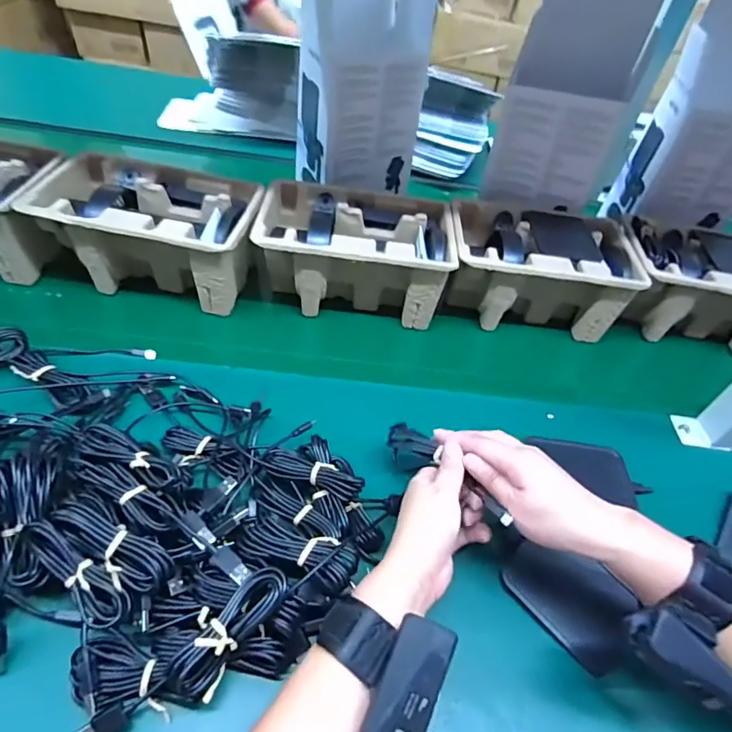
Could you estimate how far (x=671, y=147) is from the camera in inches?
26.61

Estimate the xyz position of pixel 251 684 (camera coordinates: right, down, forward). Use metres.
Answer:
(-0.079, 0.219, 0.338)

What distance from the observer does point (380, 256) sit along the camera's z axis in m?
0.525

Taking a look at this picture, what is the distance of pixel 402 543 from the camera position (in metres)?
0.345

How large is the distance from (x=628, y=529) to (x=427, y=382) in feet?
1.076

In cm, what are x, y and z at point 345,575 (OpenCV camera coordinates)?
(-1.5, 15.2, 35.4)

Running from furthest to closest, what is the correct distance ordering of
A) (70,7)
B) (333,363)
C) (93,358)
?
(70,7)
(333,363)
(93,358)

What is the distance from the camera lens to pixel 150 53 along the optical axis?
185.4 cm

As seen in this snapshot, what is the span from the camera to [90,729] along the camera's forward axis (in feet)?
0.988

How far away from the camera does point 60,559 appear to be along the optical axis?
324 mm

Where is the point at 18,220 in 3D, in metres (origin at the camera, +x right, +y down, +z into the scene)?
(-0.362, -0.152, 0.512)

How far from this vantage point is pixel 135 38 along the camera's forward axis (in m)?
1.819

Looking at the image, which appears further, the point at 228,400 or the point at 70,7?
the point at 70,7

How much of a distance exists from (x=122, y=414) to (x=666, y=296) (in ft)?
2.075

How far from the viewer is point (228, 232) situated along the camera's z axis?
52.4cm

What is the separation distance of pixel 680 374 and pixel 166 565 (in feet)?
2.133

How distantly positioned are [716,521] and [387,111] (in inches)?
24.47

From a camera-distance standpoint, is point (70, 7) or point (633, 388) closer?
point (633, 388)

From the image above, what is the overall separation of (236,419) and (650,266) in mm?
504

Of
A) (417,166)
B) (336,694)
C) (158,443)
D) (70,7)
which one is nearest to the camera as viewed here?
(336,694)

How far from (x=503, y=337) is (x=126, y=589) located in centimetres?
49.2

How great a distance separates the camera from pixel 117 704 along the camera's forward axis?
30.6 cm

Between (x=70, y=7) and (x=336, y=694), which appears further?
(x=70, y=7)
